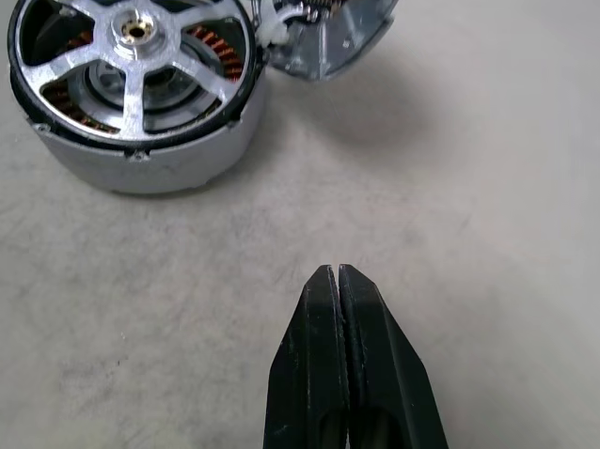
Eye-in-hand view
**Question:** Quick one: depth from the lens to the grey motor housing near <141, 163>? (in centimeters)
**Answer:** 12.6 cm.

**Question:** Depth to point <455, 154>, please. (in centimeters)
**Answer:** 17.9 cm.

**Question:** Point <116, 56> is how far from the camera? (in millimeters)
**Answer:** 132 mm.

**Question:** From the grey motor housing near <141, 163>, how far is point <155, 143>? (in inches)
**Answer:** 0.3 in.

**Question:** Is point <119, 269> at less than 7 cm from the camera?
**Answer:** No.

